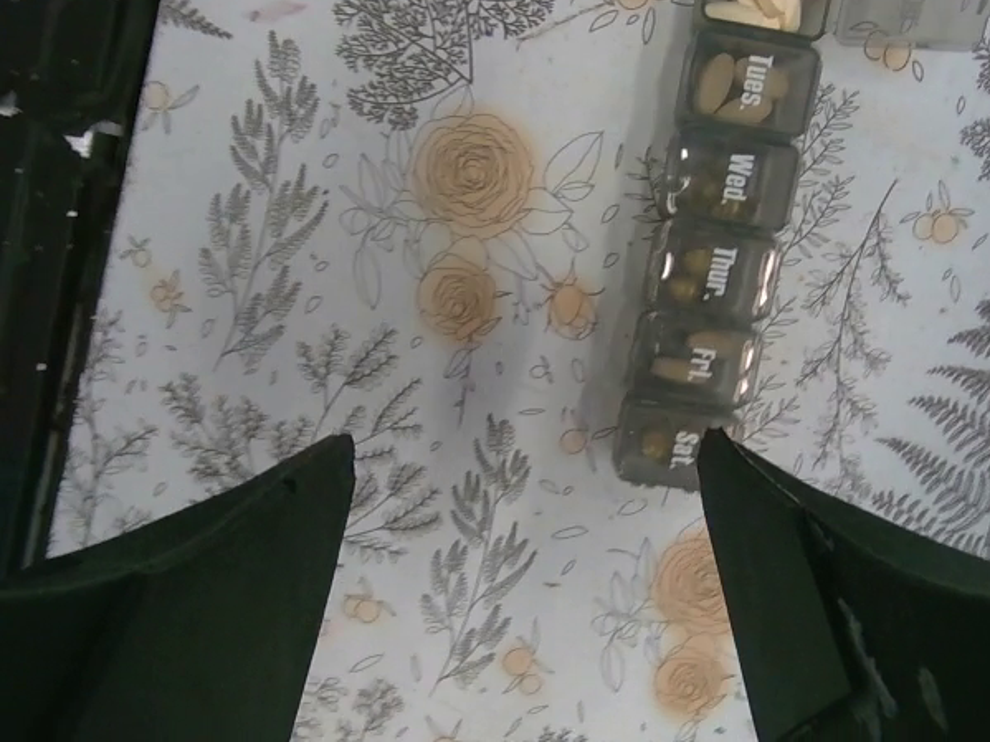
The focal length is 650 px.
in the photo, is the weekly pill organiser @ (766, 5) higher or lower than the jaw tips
higher
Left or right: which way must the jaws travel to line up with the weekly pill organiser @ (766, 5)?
right
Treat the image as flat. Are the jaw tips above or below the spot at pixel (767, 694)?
above
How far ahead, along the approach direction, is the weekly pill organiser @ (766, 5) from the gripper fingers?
4.9 in
